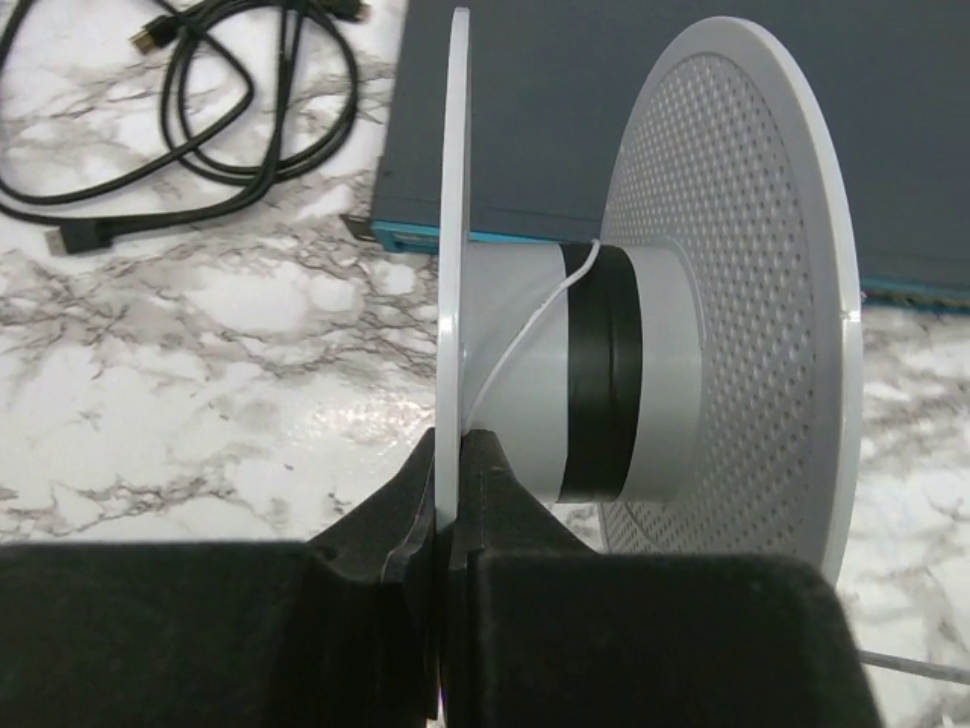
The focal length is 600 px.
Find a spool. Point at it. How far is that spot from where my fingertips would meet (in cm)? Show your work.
Where the fingertips would meet: pixel (463, 446), depth ~ 14.9 cm
Spool: pixel (682, 393), depth ~ 14.3 cm
Forward = object depth - fingertip depth = 14.3 - 14.9 = -0.6 cm
Right of the fingertips ~ 5.3 cm
Down from the fingertips ~ -1.3 cm
Straight-line distance = sqrt(forward**2 + right**2 + down**2) = sqrt((-0.6)**2 + 5.3**2 + (-1.3)**2) = 5.5 cm
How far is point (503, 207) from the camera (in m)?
0.354
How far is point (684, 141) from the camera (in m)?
0.156
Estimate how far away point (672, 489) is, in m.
0.154
